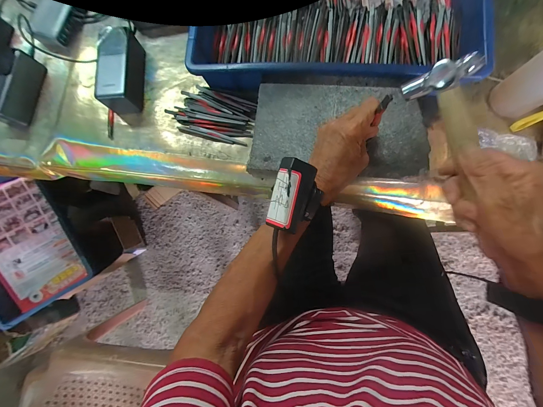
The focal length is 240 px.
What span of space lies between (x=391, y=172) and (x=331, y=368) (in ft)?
0.812

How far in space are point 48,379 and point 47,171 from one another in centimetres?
42.7

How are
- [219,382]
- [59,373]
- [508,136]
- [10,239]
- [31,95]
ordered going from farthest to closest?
[10,239]
[59,373]
[31,95]
[508,136]
[219,382]

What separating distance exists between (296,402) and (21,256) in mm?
964

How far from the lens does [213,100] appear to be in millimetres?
399

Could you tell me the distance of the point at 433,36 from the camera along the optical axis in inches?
13.96

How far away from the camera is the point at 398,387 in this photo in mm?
205

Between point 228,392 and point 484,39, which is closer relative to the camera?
point 228,392

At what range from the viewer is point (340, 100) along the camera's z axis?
0.344 m

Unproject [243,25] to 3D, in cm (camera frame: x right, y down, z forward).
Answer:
(-4.6, -29.0, 38.8)

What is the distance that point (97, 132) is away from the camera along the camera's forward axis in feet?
1.350

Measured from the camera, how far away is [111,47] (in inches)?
15.29

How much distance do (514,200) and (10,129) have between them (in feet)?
2.461

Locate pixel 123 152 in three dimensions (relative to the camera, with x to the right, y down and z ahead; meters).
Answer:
(-0.258, -0.090, 0.417)

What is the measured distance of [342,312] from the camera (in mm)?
310

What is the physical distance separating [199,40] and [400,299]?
20.12 inches

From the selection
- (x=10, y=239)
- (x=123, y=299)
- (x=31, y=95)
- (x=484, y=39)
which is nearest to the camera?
(x=484, y=39)

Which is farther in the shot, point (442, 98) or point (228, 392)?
point (442, 98)

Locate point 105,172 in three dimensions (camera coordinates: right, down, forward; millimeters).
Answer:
(-308, -57, 442)

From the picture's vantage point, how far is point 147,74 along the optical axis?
0.434 m

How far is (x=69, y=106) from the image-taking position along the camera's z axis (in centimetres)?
43.5

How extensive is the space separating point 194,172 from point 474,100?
1.567 feet

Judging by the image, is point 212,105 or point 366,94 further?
point 212,105
